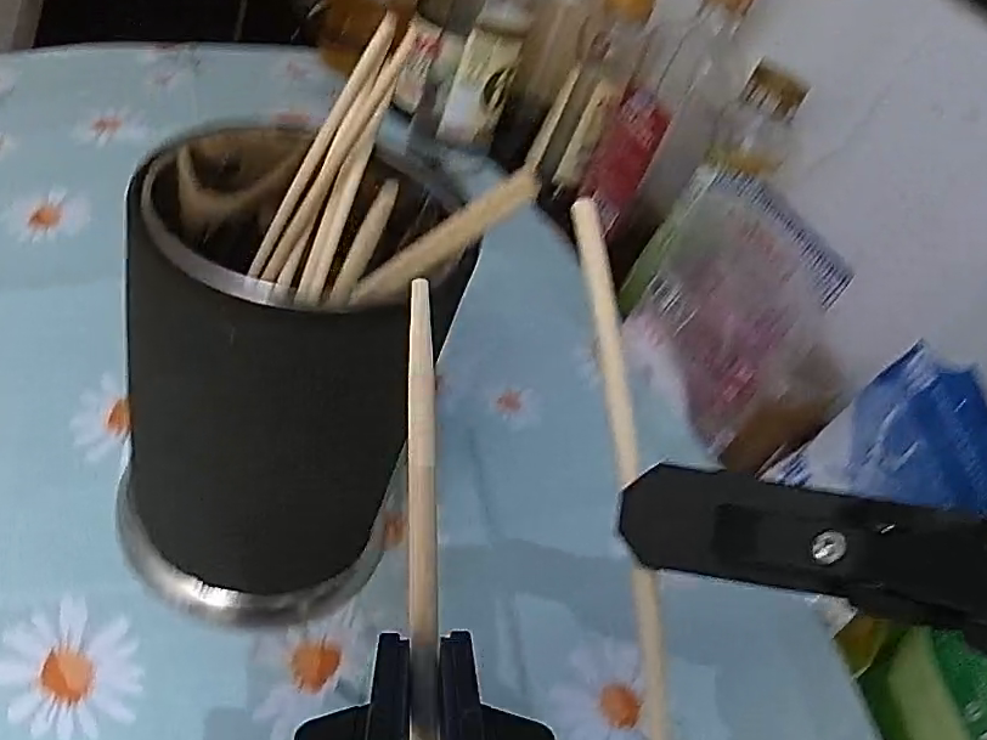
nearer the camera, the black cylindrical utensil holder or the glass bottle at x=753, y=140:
The black cylindrical utensil holder
